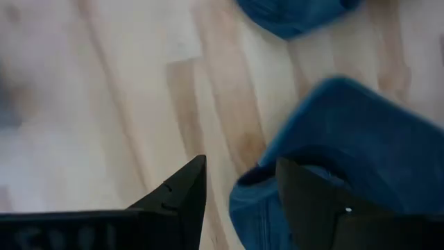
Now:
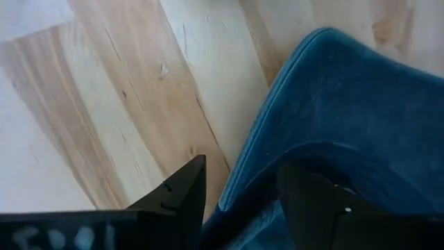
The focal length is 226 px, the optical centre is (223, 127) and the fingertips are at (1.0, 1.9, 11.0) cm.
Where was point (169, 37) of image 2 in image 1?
[246, 71]
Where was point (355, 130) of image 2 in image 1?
[352, 142]
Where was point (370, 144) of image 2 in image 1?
[363, 153]
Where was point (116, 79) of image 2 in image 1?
[214, 90]
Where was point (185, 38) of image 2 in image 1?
[255, 71]
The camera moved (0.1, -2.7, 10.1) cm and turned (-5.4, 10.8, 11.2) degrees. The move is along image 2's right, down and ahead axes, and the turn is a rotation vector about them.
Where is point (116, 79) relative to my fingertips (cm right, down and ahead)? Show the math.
Same point in image 1: (214, 90)
Lens distortion: small
Without the rotation = (214, 90) rotated by (5.4, -10.8, -11.2) degrees = (160, 73)
Parallax in x = 160 - 116 = 44 px
Pixels from centre = 160 - 223 = -63 px
Depth = (focal length · move right - pixels from centre · move ahead) / parallax = (226 · 0.1 - (-63) · 10.1) / 44 = (22.6 - (-636.3)) / 44 = 658.9 / 44 = 15.0 cm
Right of the camera = (x - centre x) · depth / focal length = (116 - 223) · 15.0 / 226 = -7.1 cm
Down from the camera = (y - centre y) · depth / focal length = (79 - 127) · 15.0 / 226 = -3.2 cm
From the fingertips = (right, down, depth) - fingertips = (-7.1, -3.2, 15.0) - (1.0, 1.9, 11.0) = (-8.1, -5.1, 4.0) cm
Would closing now pinch that exact spot? no
